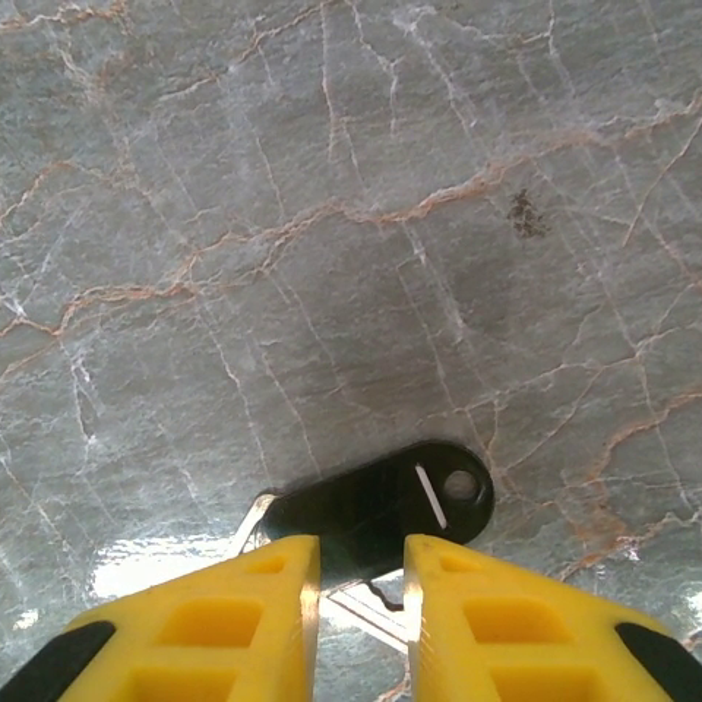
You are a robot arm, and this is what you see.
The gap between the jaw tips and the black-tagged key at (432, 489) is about 23 millimetres.
